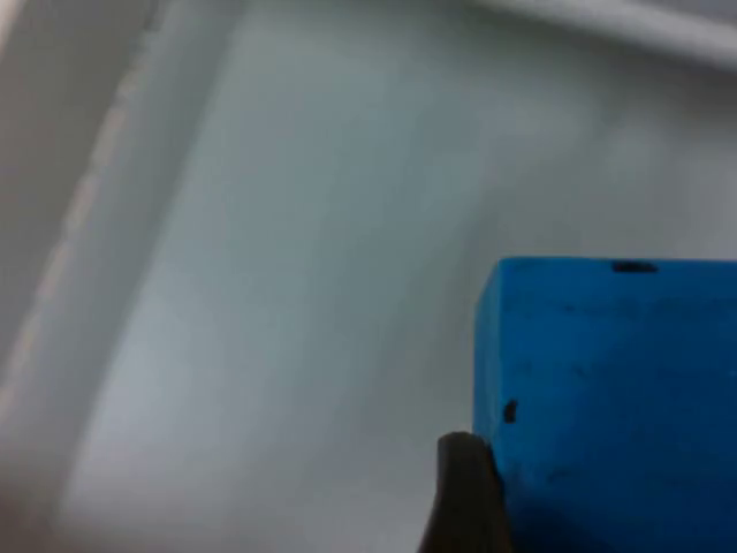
### What's the camera depth reading for point (697, 476) (centimetres)?
Point (697, 476) appears at a camera distance of 10.1 cm.

### Let me know the depth of the block at (612, 403). I need it in centimetres.
The camera is separated from the block at (612, 403) by 10.6 cm.

### Say the depth of point (408, 65). I need it in centimetres.
From the lens, point (408, 65) is about 26.3 cm away.

### Quick one: depth of point (184, 334) (centimetres)?
The distance from the camera to point (184, 334) is 24.6 cm.

### What depth does the camera see point (204, 97) at (centimetres)?
The z-distance from the camera to point (204, 97) is 27.2 cm.

### From the viewpoint of this shot, is point (496, 28) under 20 cm away?
No

### Determine whether point (340, 27) is positioned at a distance of less than 10 cm from the camera.
No

### Give the 3D distance separating point (114, 111) and point (184, 334). I need it in centimetres.
The straight-line distance between point (114, 111) and point (184, 334) is 10.0 cm.

